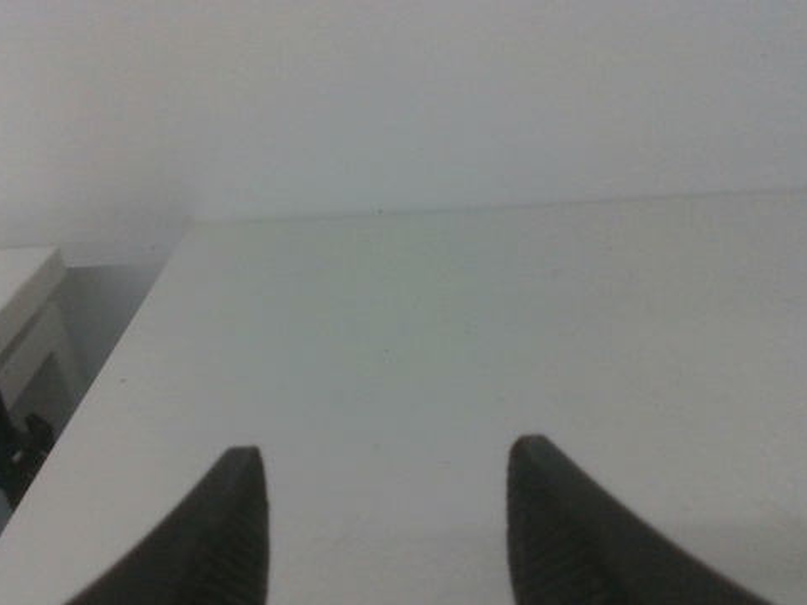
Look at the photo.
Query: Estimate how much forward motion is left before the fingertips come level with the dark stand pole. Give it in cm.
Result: About 28 centimetres along the axis.
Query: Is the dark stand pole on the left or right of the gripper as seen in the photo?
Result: Left, no doubt.
